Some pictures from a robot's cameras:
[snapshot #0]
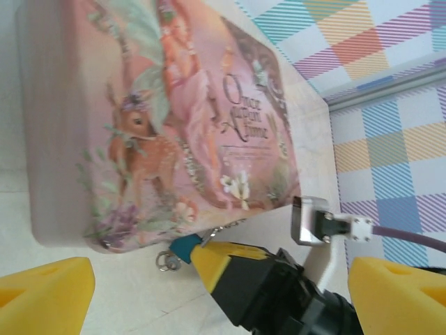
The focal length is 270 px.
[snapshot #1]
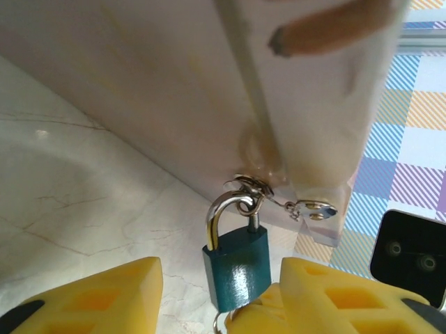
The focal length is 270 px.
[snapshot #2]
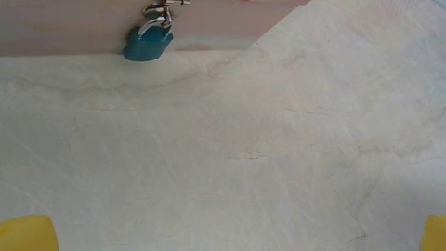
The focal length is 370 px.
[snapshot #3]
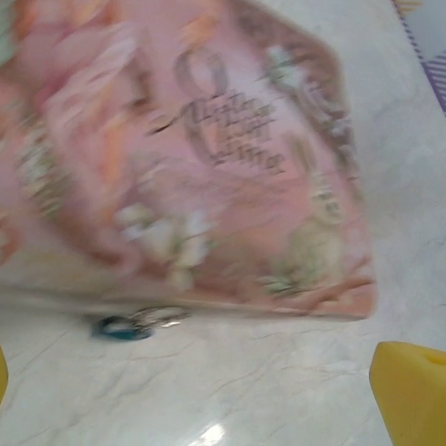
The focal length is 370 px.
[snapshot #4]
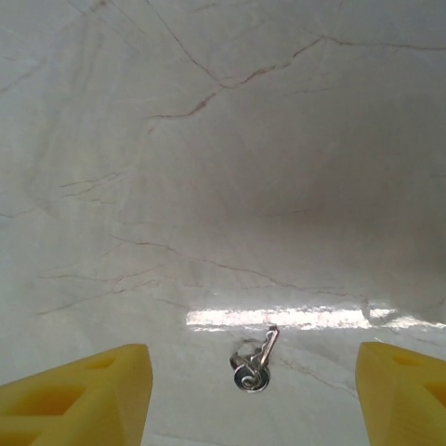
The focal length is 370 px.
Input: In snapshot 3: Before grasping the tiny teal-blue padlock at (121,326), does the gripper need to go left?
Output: Yep
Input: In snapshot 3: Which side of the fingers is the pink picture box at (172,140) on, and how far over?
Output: 0.6 cm to the left
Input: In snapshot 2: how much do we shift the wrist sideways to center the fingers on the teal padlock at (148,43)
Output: 5.2 cm to the left
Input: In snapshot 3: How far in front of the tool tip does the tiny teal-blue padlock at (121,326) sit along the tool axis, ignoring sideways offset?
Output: 8.2 cm
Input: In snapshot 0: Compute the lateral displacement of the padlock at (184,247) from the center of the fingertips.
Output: 3.2 cm to the left
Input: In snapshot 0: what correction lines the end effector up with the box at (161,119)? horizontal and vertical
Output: 3.6 cm to the left; 2.6 cm up
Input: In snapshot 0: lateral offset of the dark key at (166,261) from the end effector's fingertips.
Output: 5.0 cm to the left
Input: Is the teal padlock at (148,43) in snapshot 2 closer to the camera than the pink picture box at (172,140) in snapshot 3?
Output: Nope
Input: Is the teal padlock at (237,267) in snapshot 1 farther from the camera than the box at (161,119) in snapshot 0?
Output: Nope
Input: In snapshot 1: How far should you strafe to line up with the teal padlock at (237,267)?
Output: 0.6 cm to the right
